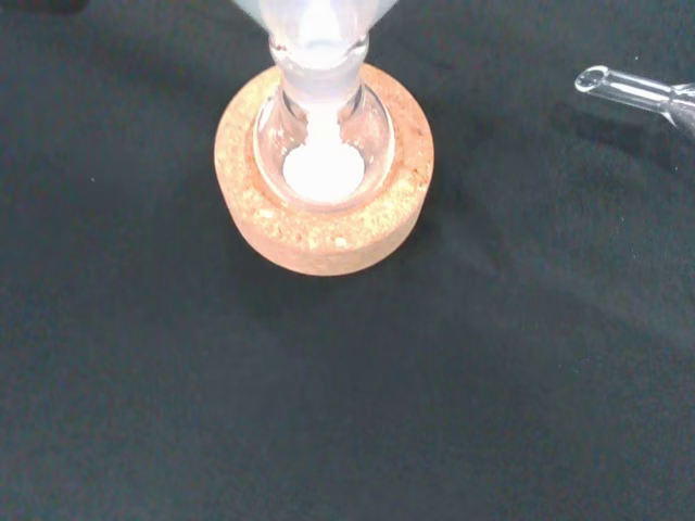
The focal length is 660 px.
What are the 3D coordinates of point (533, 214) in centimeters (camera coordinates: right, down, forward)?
(7.3, -1.9, 26.4)

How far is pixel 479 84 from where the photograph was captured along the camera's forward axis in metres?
0.282

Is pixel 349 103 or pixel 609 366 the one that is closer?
pixel 349 103

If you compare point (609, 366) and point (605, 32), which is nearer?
point (609, 366)

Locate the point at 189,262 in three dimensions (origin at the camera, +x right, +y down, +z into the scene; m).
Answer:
(-0.061, 0.000, 0.251)

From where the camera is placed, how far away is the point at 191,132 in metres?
0.268

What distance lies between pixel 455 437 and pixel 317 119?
120 mm

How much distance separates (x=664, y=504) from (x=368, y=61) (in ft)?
0.668

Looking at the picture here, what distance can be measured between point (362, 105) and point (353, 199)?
0.034 meters

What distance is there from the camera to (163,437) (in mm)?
230

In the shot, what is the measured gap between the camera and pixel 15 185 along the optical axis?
25.8cm

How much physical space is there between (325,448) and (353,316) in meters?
0.048

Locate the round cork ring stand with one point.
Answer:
[324,175]

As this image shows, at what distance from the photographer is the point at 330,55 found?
16.6 cm

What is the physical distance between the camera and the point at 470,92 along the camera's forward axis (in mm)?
281

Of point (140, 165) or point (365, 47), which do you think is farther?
point (140, 165)

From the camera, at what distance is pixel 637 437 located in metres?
0.238

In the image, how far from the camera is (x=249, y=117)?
9.25 inches
